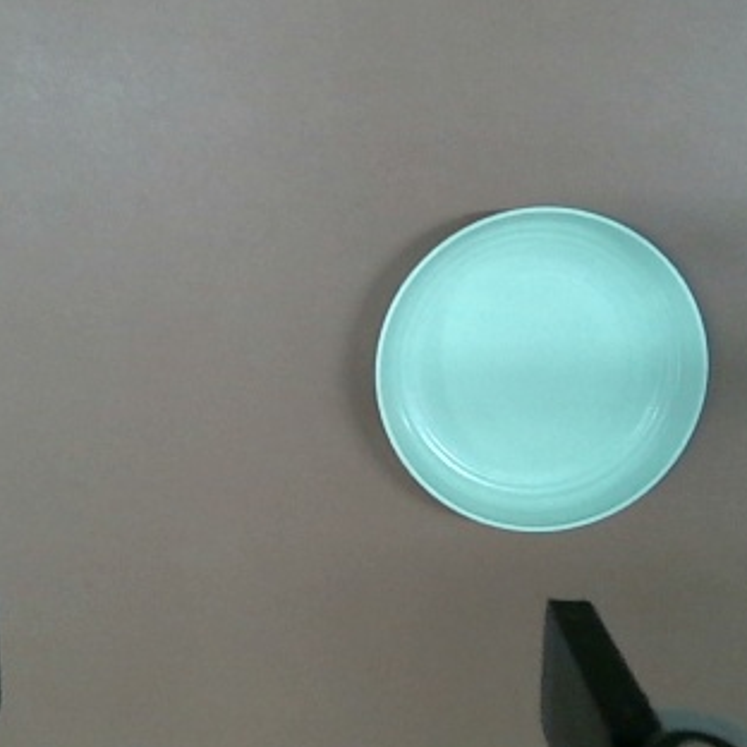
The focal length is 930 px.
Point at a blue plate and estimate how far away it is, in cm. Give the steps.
Location: (544, 338)
Edge pixels: (377, 369), (707, 369)
Size in the image = 707 - 377 = 330 px
Physical size: about 19.9 cm
Depth = focal length * physical size / size in the image = 930 * 19.9 / 330 = 56.1 cm
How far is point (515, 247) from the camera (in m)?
0.56
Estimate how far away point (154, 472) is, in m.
0.59
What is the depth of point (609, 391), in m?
0.58
